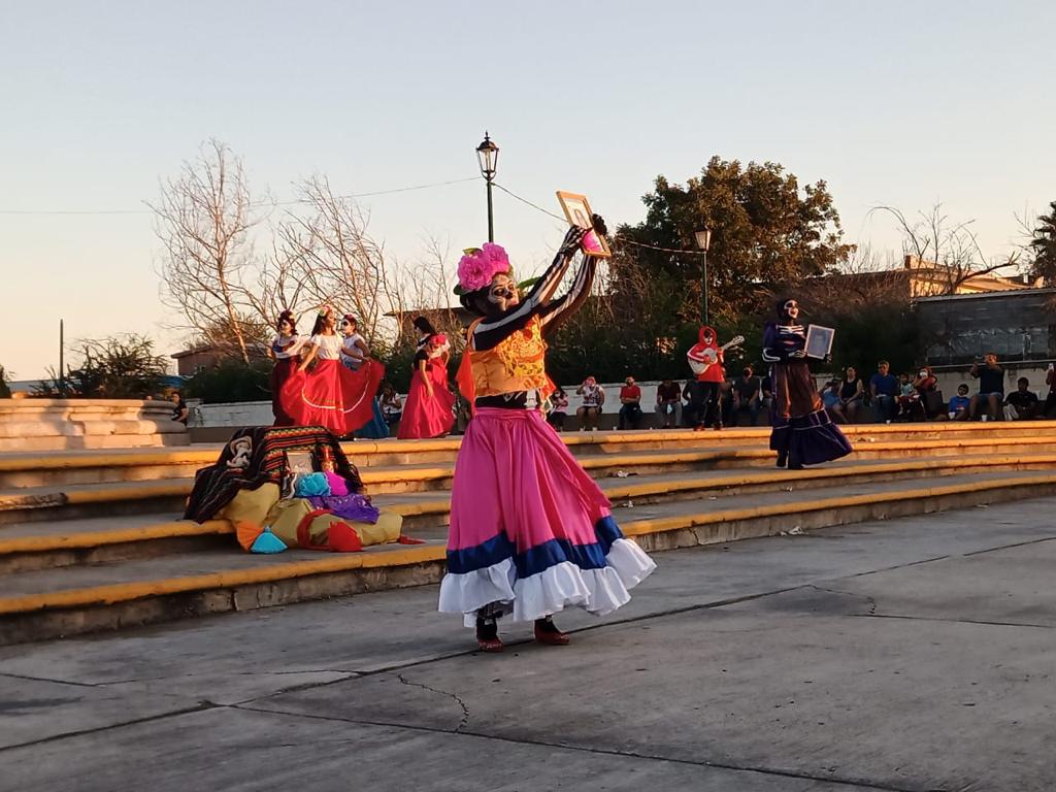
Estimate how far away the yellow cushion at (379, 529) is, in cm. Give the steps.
Endpoints: (355, 532), (402, 517)
True span ≈ 35.4 cm
Span in pixels = √((402 - 355)² + (532 - 517)²) = 49 px
Focal length ≈ 1330 px
Depth = focal length · true span / span in pixels = 1330 · 35.4 / 49 = 960.9 cm
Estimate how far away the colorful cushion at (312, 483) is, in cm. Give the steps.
Endpoints: (294, 487), (330, 487)
True span ≈ 26.6 cm
Span in pixels = 330 - 294 = 36 px
Depth = focal length · true span / span in pixels = 1330 · 26.6 / 36 = 982.7 cm
